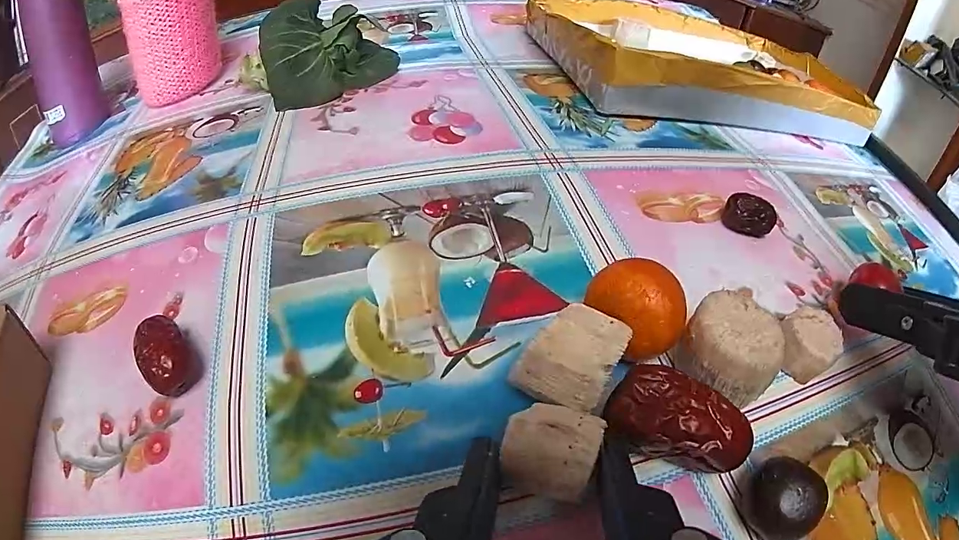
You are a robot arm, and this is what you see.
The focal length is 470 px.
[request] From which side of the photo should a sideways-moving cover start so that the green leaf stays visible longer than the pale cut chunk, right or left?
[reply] right
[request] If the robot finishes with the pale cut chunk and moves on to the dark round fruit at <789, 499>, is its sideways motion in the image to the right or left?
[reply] right
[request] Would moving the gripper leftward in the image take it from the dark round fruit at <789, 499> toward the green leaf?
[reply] yes
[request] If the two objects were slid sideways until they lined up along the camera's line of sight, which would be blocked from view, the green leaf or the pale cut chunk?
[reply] the green leaf
